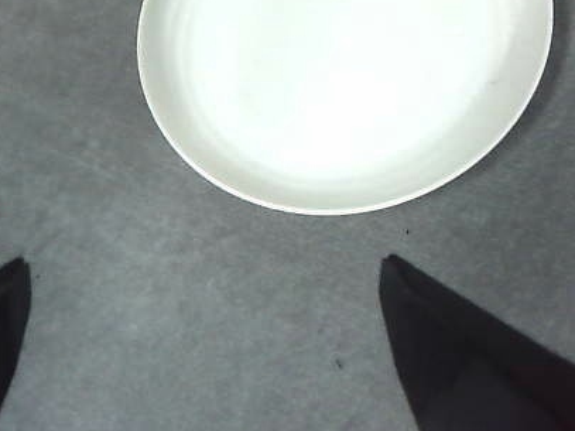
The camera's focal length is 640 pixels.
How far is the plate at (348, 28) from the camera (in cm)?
31.4
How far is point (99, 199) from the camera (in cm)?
34.8
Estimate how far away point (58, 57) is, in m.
0.388
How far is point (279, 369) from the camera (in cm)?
29.3
